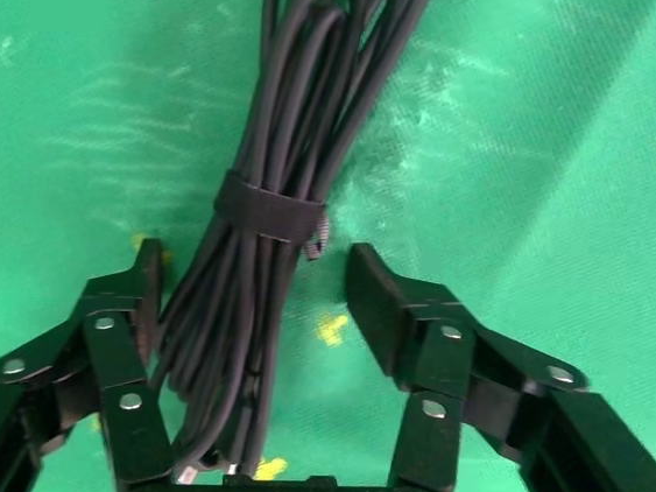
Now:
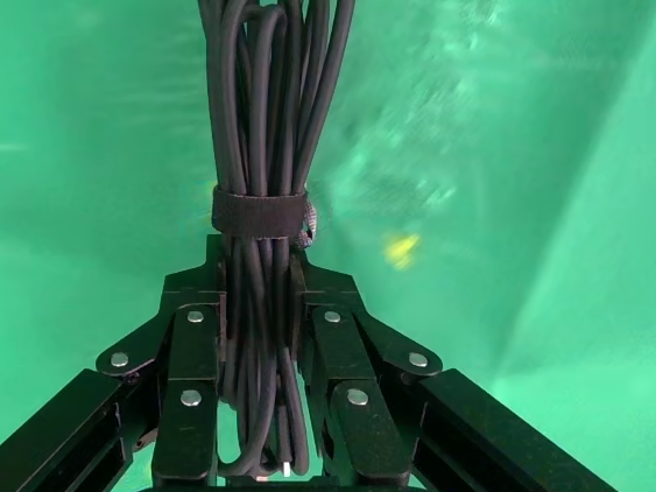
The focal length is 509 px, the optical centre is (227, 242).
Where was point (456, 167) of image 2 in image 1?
[395, 243]
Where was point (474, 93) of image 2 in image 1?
[419, 168]
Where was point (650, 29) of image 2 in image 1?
[598, 118]
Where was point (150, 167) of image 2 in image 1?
[63, 219]
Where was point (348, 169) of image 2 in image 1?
hidden
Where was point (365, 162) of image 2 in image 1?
hidden
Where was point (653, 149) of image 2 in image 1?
[593, 239]
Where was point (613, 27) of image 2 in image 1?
[563, 112]
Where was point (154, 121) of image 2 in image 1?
[68, 170]
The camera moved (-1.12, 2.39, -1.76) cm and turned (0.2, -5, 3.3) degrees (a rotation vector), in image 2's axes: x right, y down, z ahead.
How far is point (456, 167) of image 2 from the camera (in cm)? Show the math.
In image 1: (395, 243)
Lens distortion: small
With the camera's turn undone = (395, 243) rotated by (-0.2, 5, -3.3) degrees = (446, 234)
Parallax in y = 234 - 167 = 67 px
Pixels from centre = 234 - 242 = -8 px
Depth = (focal length * move down - pixels from centre * move ahead) / parallax = (509 * 2.39 - (-8) * (-1.76)) / 67 = (1216.51 - 14.08) / 67 = 1202.43 / 67 = 17.9 cm
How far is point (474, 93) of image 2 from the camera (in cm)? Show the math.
In image 1: (419, 168)
Lens distortion: small
With the camera's turn undone = (419, 168) rotated by (-0.2, 5, -3.3) degrees = (467, 154)
Parallax in y = 154 - 93 = 61 px
Pixels from centre = 154 - 242 = -88 px
Depth = (focal length * move down - pixels from centre * move ahead) / parallax = (509 * 2.39 - (-88) * (-1.76)) / 61 = (1216.51 - 154.88) / 61 = 1061.63 / 61 = 17.4 cm
